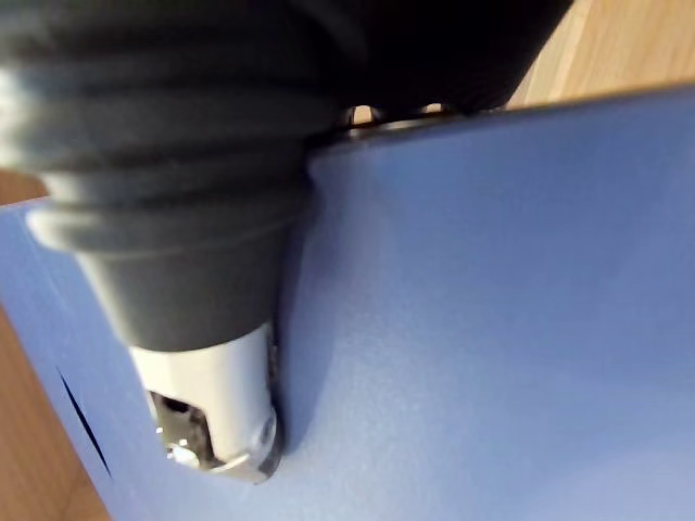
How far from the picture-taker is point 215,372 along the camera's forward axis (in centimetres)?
7.4

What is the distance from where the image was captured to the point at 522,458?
0.198 feet

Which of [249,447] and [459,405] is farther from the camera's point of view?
[249,447]

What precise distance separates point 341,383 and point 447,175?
0.053 meters

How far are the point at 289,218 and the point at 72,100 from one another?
1.43 inches

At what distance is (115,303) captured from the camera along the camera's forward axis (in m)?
0.064

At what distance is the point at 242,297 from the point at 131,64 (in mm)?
42

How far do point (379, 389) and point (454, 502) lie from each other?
31 millimetres

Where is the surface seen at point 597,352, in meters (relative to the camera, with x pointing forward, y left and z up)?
(0.049, -0.039, -0.012)

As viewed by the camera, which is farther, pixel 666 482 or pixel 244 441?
pixel 244 441

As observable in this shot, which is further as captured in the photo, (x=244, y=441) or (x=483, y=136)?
(x=244, y=441)

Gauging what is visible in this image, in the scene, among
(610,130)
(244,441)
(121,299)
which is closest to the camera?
(610,130)

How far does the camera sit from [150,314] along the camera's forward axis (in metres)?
0.064

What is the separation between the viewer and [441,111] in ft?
0.210

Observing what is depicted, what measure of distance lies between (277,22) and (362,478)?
102 mm

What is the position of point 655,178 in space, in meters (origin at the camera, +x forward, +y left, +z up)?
(0.039, -0.039, 0.012)

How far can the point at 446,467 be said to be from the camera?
70mm

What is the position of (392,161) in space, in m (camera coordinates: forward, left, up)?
(0.055, -0.009, 0.019)

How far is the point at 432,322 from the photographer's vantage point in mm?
61

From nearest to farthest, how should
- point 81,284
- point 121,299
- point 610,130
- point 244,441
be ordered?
point 610,130 → point 121,299 → point 244,441 → point 81,284

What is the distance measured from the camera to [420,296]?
6.1 centimetres

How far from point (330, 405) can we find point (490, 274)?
52 millimetres

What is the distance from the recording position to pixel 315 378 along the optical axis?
82 millimetres
